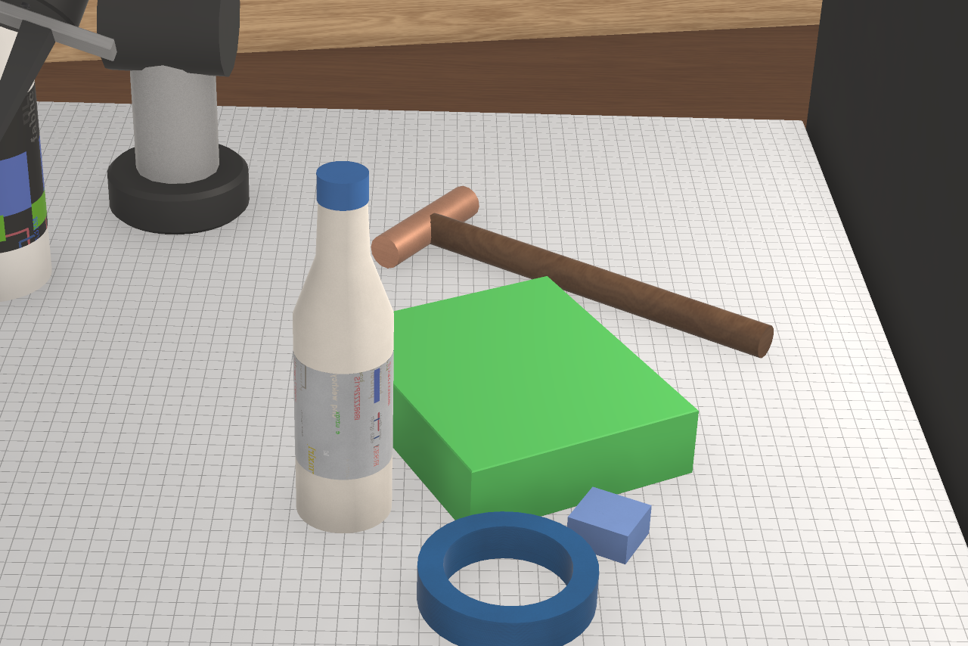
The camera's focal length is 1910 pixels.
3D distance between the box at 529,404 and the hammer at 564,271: 235 millimeters
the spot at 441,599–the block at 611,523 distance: 130 millimeters
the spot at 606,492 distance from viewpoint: 1182 millimeters
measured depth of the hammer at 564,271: 1430 millimeters
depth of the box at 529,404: 1215 millimeters
